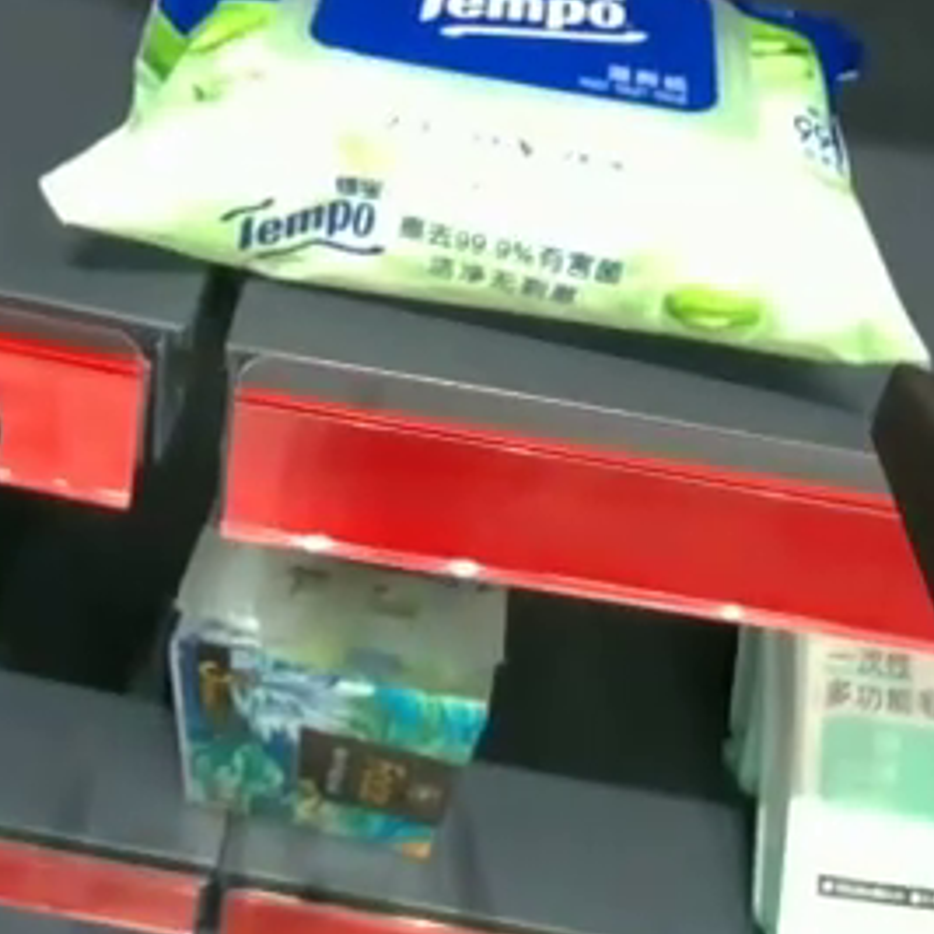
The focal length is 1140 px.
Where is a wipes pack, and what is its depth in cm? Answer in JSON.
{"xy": [505, 131], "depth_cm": 25.4}
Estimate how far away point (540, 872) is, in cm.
60.2
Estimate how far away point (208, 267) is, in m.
0.291
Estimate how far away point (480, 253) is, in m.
0.264
